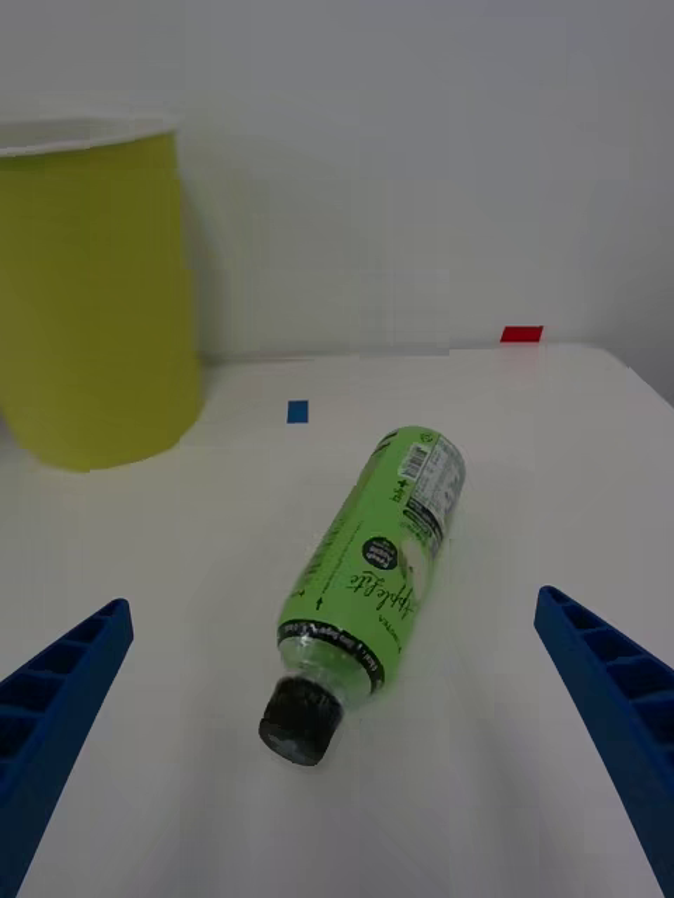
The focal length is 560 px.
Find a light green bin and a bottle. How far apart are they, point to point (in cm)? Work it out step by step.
Light green bin: at (91, 296), depth ≈ 35.1 cm
Bottle: at (371, 561), depth ≈ 26.8 cm
Difference across the image ≈ 23.0 cm
Depth difference = 35.1 − 26.8 = 8.3 cm
Distance = √(difference across the image² + depth difference²) = √(23.0² + 8.3²) = 24.5 cm
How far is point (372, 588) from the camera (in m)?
0.257
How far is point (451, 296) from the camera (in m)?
0.550
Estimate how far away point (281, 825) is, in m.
0.231
